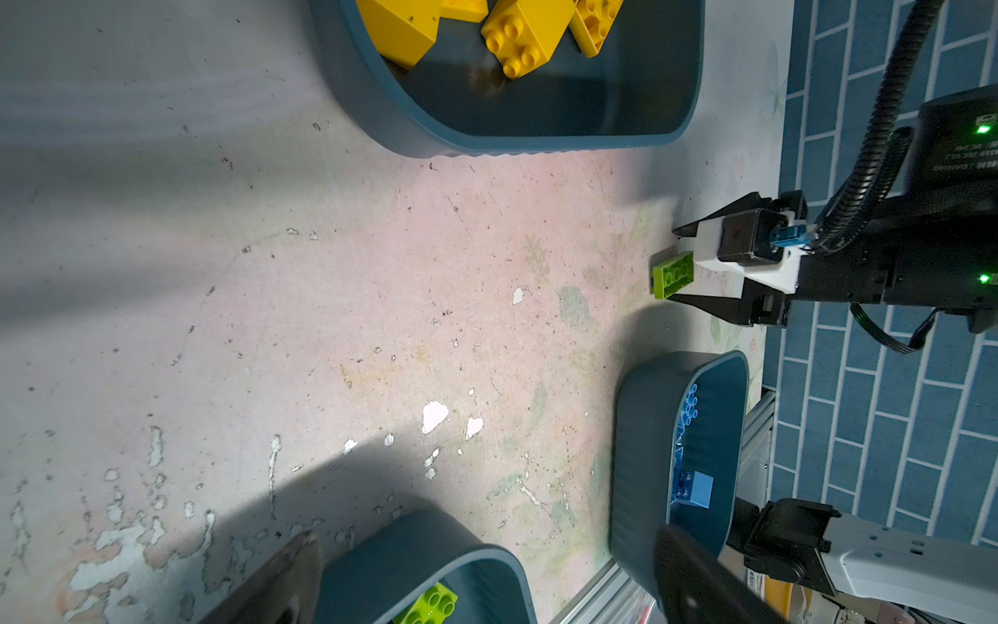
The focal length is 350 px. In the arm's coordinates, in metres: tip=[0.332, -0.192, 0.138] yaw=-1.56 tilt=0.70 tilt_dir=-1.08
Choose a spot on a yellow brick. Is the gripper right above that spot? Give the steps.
Yellow brick: pixel (524, 27)
Where the gripper would land: (345, 402)
Gap right in the picture ≈ 0.098 m
Gap up in the picture ≈ 0.193 m
Picture right, in the arm's axes = (cos(yaw), sin(yaw)) = (cos(-1.56), sin(-1.56)) = (0.011, -1.000)
Picture up, in the arm's axes = (-sin(yaw), cos(yaw)) = (1.000, 0.011)
Move = gap right × picture right + gap up × picture up = 0.098 × (0.011, -1.000) + 0.193 × (1.000, 0.011) = (0.194, -0.096) m
Goal = tip + move = (0.332, -0.192) + (0.194, -0.096) = (0.526, -0.288) m
Distance to move = √(0.194² + (-0.096)²) = 0.216 m
Lined up (within 0.02 m)? 0.216 ≥ 0.02, so no
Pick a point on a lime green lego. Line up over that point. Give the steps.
Lime green lego: pixel (442, 601)
Where the gripper would land: (345, 402)
Gap right in the picture ≈ 0.048 m
Gap up in the picture ≈ -0.133 m
Picture right, in the arm's axes = (cos(yaw), sin(yaw)) = (cos(-1.56), sin(-1.56)) = (0.011, -1.000)
Picture up, in the arm's axes = (-sin(yaw), cos(yaw)) = (1.000, 0.011)
Move = gap right × picture right + gap up × picture up = 0.048 × (0.011, -1.000) + (-0.133) × (1.000, 0.011) = (-0.132, -0.049) m
Goal = tip + move = (0.332, -0.192) + (-0.132, -0.049) = (0.200, -0.241) m
Distance to move = √((-0.132)² + (-0.049)²) = 0.141 m
Lined up before moving (within 0.02 m)? 0.141 ≥ 0.02, so no
